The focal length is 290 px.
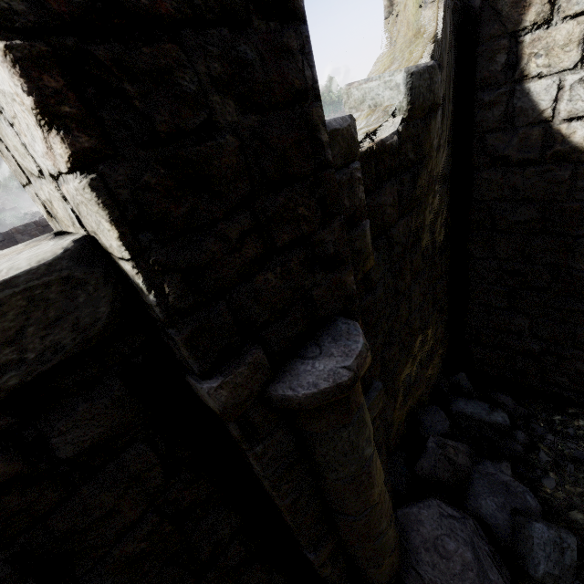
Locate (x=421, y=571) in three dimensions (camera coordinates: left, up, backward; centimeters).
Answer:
(-153, -332, -346)

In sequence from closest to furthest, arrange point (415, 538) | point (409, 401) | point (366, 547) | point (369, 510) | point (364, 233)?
1. point (364, 233)
2. point (369, 510)
3. point (366, 547)
4. point (415, 538)
5. point (409, 401)

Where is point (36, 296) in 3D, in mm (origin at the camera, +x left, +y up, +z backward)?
(981, -16, -1119)

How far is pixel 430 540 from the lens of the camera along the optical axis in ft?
11.7

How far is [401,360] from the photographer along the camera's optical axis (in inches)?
163

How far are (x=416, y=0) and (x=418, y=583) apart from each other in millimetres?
6599

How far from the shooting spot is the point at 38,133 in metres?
0.94

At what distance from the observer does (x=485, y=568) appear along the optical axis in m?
3.39

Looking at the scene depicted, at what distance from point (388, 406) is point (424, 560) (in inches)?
68.0

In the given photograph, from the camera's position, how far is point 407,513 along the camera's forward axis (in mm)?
3801

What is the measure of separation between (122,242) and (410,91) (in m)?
2.99

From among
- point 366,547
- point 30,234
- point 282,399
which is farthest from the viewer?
point 30,234

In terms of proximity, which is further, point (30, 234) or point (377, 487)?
point (30, 234)

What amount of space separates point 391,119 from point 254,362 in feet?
9.19

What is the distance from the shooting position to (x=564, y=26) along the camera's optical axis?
2990mm

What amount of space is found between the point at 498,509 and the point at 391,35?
243 inches

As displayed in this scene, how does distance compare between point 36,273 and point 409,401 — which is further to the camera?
point 409,401

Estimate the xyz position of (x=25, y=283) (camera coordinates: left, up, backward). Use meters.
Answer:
(0.99, 0.03, -1.09)

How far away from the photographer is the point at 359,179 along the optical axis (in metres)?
2.25

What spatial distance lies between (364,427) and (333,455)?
30 cm

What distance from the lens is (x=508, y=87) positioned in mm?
3490

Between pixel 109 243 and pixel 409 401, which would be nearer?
pixel 109 243

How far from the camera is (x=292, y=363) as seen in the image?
1.81 meters
